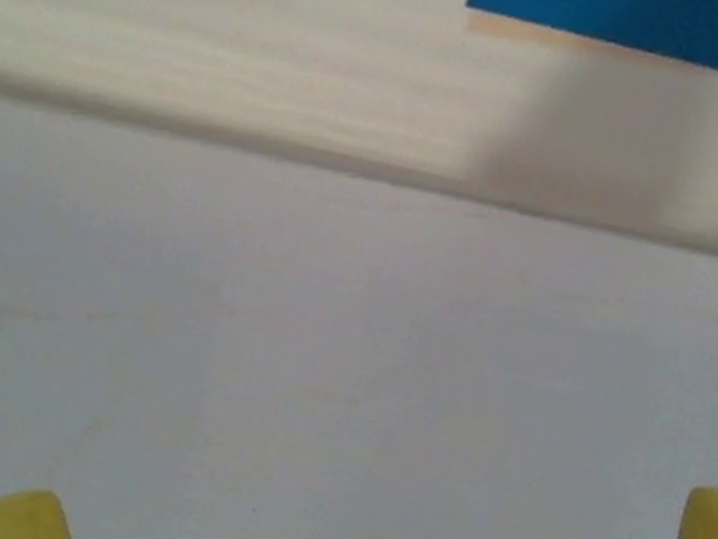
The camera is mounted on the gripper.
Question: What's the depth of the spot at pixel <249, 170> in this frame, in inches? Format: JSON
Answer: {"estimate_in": 20.3}

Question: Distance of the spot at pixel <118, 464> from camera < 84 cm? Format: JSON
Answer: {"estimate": true}

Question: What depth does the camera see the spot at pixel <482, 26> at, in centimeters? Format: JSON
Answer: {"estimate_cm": 48.4}

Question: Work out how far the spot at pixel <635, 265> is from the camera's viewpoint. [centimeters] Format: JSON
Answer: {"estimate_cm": 52.5}

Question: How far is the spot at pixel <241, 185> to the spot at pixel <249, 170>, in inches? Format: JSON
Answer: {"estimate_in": 0.7}

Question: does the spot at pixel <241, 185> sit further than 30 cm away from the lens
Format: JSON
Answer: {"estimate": true}

